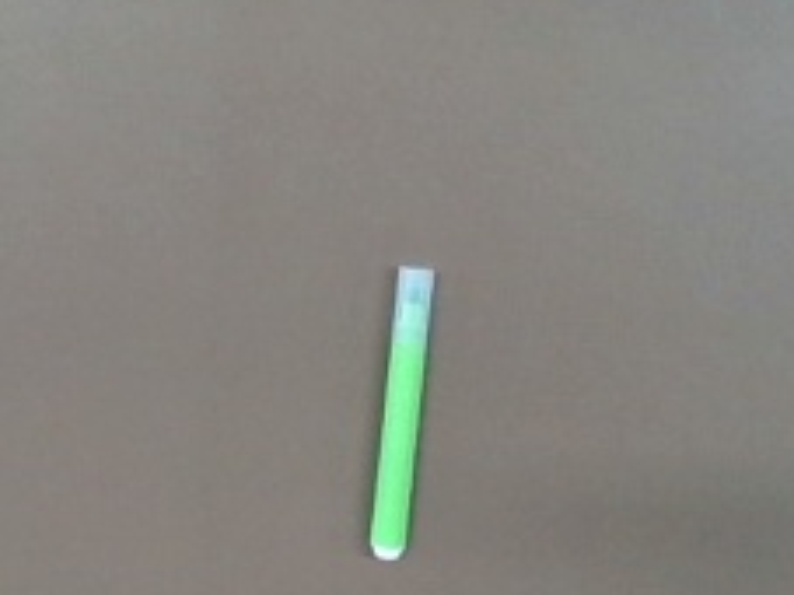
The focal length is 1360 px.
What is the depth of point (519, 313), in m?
0.596
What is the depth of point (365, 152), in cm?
58.6
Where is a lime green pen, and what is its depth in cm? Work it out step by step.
Position in the image: (414, 281)
Edges: (387, 559), (416, 266)
Span in the image = sqrt((416 - 387)^2 + (559 - 266)^2) = 294 px
Real span: about 13.1 cm
Distance = focal length * real span / span in the image = 1360 * 13.1 / 294 = 60.6 cm
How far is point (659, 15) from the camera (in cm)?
57.6
